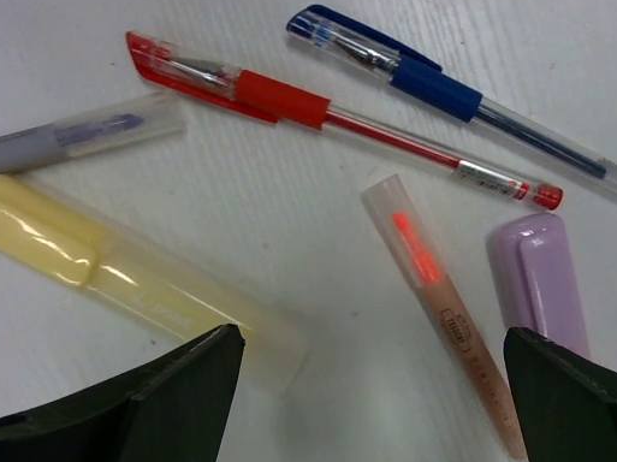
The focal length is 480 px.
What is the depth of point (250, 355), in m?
0.169
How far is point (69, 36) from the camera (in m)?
0.150
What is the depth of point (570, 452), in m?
0.097
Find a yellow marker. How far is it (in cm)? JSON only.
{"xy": [78, 250], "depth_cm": 14.8}
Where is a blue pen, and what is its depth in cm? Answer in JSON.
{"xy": [330, 30], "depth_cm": 14.7}
